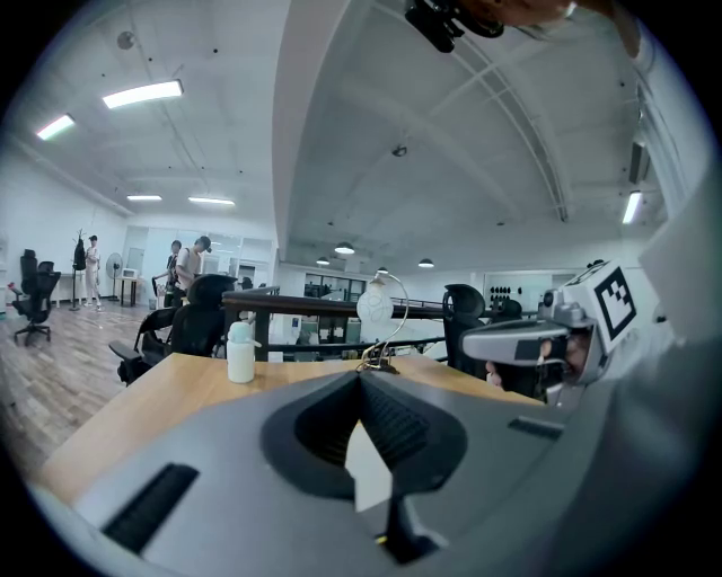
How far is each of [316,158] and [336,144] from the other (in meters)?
0.488

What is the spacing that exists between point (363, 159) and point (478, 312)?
3.049 metres

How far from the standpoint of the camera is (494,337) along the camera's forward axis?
4.74 inches

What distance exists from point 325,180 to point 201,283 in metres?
3.363

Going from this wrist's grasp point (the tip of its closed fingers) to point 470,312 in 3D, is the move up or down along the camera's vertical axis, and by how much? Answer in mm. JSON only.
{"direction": "down", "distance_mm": 57}

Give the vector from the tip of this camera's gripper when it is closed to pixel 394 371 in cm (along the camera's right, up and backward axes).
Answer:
(12.8, -27.7, -51.8)

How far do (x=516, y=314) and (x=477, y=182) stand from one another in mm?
2851

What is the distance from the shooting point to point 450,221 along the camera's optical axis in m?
4.271

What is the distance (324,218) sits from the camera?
4616mm

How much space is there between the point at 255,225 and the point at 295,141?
4.275m

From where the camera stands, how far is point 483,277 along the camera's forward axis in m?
5.489

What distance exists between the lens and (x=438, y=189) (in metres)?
3.143

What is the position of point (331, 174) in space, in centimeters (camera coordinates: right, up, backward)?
(-56.7, 224.4, -292.8)

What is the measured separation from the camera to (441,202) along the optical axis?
3.557 metres

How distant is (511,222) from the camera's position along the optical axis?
12.016ft

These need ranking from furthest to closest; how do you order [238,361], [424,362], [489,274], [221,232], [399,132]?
[489,274], [221,232], [399,132], [424,362], [238,361]

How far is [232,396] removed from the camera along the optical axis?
349mm

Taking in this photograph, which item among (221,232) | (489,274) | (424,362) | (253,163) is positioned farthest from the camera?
(489,274)

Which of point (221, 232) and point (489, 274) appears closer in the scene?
point (221, 232)

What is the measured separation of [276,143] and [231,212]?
4386 mm

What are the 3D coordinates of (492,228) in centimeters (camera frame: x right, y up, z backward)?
(394.0, 180.2, -415.1)

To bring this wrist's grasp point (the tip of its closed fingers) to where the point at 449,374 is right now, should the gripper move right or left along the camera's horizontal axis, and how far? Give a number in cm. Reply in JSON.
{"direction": "right", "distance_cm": 38.6}

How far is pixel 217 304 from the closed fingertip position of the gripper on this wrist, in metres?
0.901

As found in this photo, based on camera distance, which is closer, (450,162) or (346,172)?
(450,162)

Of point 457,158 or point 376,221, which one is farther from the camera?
point 376,221

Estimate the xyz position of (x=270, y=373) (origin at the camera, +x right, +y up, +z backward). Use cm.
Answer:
(-31.6, -30.0, -51.9)

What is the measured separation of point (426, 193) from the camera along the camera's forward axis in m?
3.313
